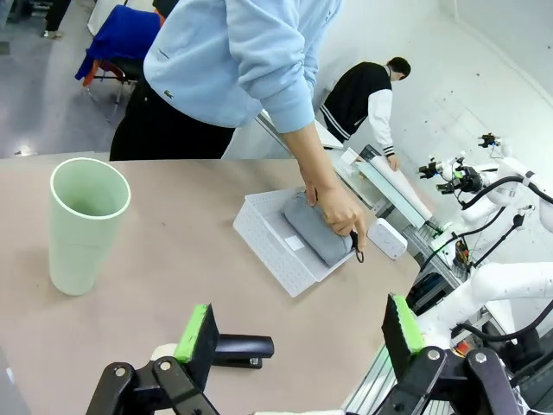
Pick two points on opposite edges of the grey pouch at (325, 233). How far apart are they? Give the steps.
Physical size ≈ 18.9 cm
Endpoints: (291, 199), (347, 255)
Size in pixels = √((347 − 291)² + (255 − 199)²) = 79 px
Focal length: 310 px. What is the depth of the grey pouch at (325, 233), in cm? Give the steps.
Distance = focal length × physical size / size in pixels = 310 × 18.9 / 79 = 74.2 cm
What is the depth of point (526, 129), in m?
2.205
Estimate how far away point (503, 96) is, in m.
2.282
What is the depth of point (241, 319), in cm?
47.5
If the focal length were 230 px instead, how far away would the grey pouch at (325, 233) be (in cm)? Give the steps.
Distance = focal length × physical size / size in pixels = 230 × 18.9 / 79 = 55.0 cm
